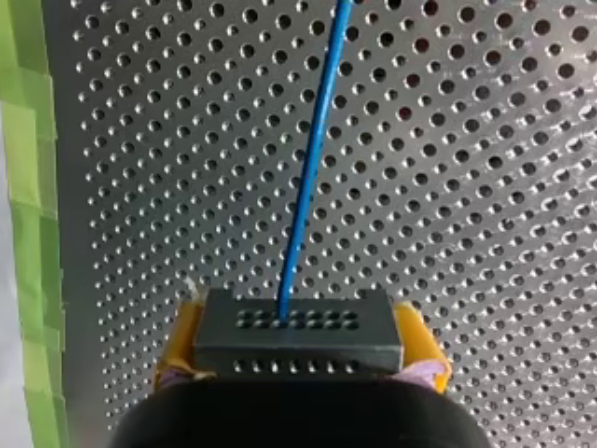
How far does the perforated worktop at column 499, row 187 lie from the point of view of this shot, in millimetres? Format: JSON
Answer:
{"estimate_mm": 357}
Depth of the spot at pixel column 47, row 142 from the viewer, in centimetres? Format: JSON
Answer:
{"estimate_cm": 40.4}
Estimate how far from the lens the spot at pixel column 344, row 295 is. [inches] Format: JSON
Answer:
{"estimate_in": 16.7}
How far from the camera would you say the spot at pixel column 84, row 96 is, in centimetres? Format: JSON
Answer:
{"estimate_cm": 38.1}
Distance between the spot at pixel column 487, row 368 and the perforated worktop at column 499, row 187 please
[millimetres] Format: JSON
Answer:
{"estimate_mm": 154}
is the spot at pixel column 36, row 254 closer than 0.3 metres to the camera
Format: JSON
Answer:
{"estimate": false}
